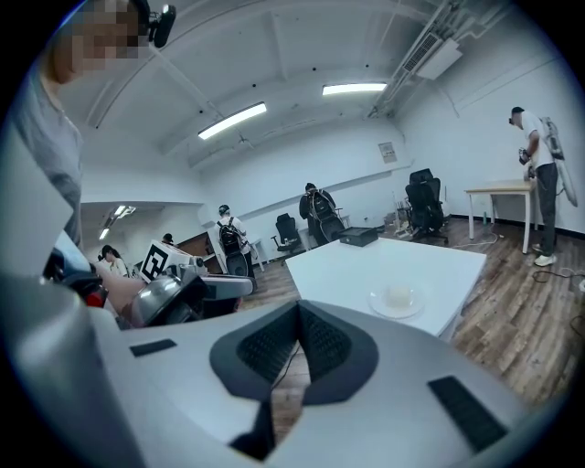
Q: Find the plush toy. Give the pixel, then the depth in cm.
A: I can't find the plush toy in this picture.
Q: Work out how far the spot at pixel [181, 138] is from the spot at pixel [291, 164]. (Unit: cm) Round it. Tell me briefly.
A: Estimated: 246 centimetres.
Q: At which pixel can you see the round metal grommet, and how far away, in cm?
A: No round metal grommet in view, so I can't say.
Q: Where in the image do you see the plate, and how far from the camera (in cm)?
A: [397, 299], 30 centimetres
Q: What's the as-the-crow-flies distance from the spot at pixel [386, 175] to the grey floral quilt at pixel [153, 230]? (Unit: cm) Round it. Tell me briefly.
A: I can't see the grey floral quilt here.
